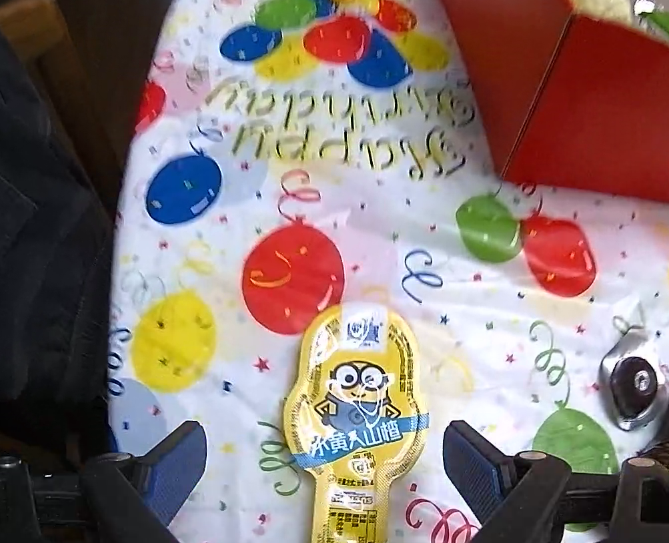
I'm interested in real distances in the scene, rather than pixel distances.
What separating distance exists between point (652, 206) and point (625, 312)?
82 mm

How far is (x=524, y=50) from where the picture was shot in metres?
0.208

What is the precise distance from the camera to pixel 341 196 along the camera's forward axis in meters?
0.238

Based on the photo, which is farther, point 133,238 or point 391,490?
point 133,238

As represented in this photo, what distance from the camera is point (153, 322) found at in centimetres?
20.4

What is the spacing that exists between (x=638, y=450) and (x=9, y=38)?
52.1 centimetres

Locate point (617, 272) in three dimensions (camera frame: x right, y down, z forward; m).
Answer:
(0.145, -0.002, 0.227)

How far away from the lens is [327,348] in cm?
19.2

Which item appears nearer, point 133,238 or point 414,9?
point 133,238

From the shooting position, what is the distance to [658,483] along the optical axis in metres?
0.077

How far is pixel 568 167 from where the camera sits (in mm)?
235

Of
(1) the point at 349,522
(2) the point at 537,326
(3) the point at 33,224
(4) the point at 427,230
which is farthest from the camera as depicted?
(3) the point at 33,224

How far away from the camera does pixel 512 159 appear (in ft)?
0.767

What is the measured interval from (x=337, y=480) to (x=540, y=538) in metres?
0.108

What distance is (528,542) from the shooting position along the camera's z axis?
65mm

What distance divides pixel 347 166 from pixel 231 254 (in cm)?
7.5

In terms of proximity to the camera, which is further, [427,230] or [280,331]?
[427,230]

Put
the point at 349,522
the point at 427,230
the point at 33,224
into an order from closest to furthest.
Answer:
the point at 349,522 < the point at 427,230 < the point at 33,224

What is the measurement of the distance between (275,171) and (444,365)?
0.125 metres

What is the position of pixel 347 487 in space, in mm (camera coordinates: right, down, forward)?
(5, 76, 166)

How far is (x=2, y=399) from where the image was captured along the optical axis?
1.007ft

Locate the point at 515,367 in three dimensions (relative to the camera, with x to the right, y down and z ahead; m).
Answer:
(0.078, 0.040, 0.201)
